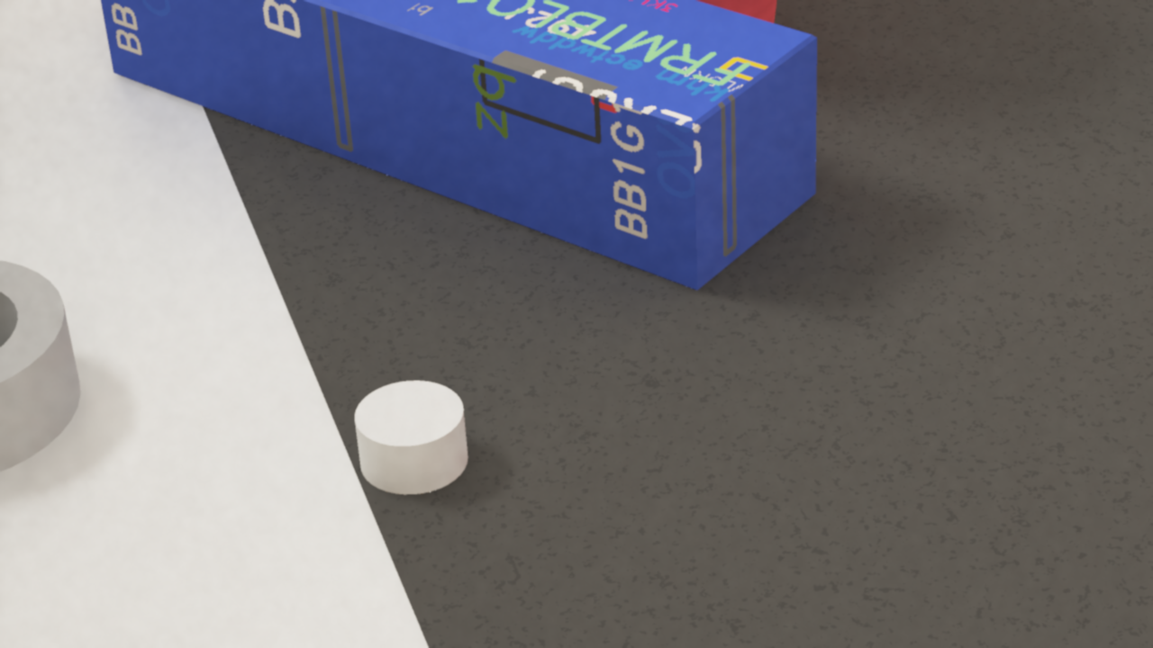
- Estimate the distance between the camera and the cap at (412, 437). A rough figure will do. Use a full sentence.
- Seen from the camera, the cap at (412, 437) lies at a depth of 17 inches.
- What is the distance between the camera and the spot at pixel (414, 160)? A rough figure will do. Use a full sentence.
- In camera coordinates, the spot at pixel (414, 160) has a depth of 21 inches.
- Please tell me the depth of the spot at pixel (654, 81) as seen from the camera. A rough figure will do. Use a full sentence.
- The distance from the camera to the spot at pixel (654, 81) is 19 inches.
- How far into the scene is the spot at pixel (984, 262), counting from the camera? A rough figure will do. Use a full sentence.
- The spot at pixel (984, 262) appears at a camera distance of 20 inches.
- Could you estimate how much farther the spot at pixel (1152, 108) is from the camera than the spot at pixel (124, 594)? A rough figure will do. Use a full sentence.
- The extra depth of the spot at pixel (1152, 108) over the spot at pixel (124, 594) is 5 inches.
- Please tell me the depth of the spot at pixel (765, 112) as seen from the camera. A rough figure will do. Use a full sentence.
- The spot at pixel (765, 112) sits 19 inches from the camera.
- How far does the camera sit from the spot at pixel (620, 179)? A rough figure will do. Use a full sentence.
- The spot at pixel (620, 179) has a depth from the camera of 19 inches.
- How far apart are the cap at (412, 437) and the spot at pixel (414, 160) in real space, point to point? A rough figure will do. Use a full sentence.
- The cap at (412, 437) and the spot at pixel (414, 160) sit about 4 inches from each other.
